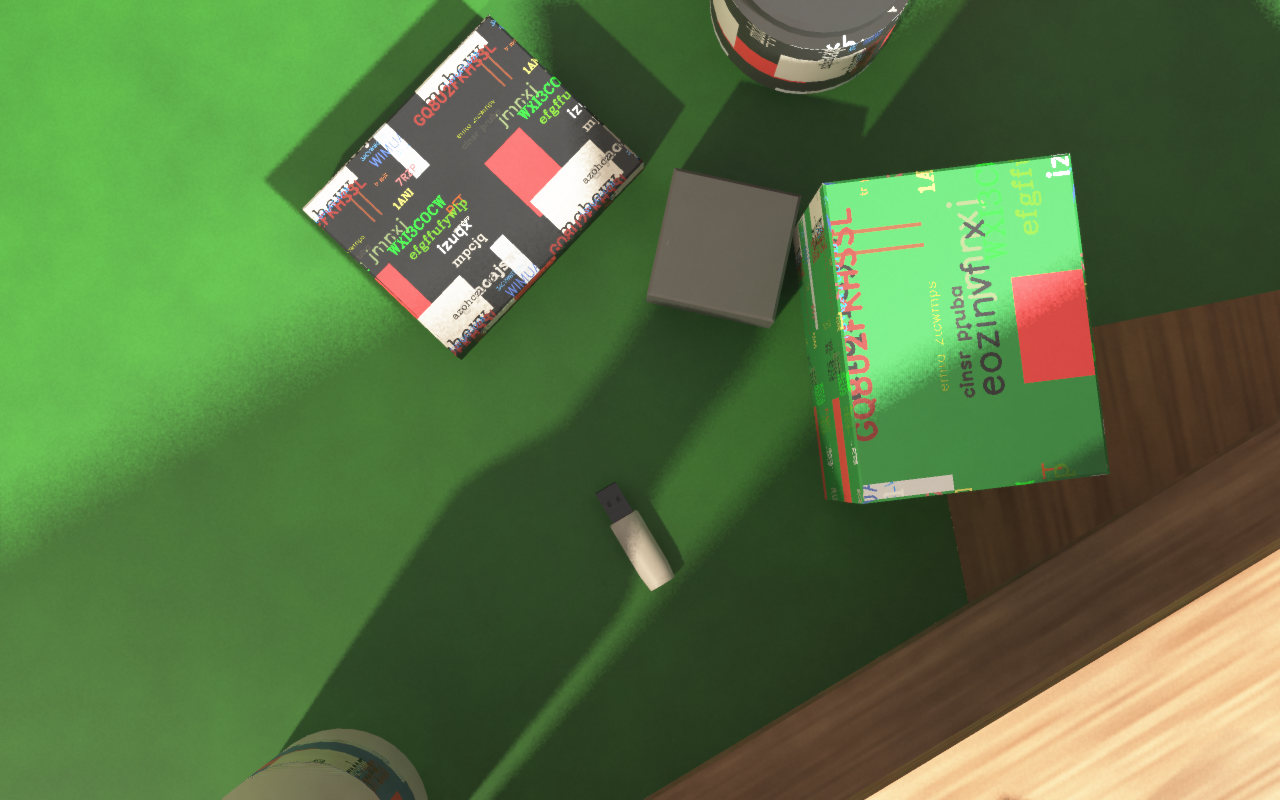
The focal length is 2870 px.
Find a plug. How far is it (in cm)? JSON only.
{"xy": [635, 538], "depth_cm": 97.6}
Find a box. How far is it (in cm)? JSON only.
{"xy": [949, 331], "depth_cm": 82.0}
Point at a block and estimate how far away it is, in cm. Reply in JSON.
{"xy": [723, 248], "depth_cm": 94.6}
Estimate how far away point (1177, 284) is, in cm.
98.8
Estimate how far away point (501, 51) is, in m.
0.962
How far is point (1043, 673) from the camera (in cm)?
96.7
